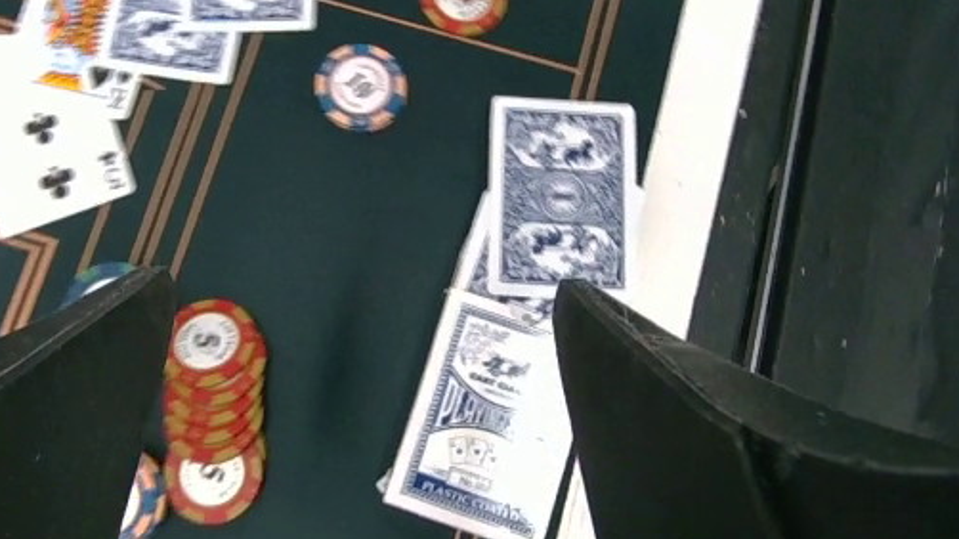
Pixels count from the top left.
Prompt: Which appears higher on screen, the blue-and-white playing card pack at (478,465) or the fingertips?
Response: the fingertips

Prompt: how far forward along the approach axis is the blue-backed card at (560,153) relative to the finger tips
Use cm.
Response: about 14.6 cm

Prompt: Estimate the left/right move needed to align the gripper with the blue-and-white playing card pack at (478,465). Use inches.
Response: right by 1.7 in

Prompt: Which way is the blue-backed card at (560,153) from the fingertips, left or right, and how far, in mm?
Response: right by 80 mm

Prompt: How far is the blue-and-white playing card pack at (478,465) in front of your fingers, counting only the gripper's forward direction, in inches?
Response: about 1.1 in

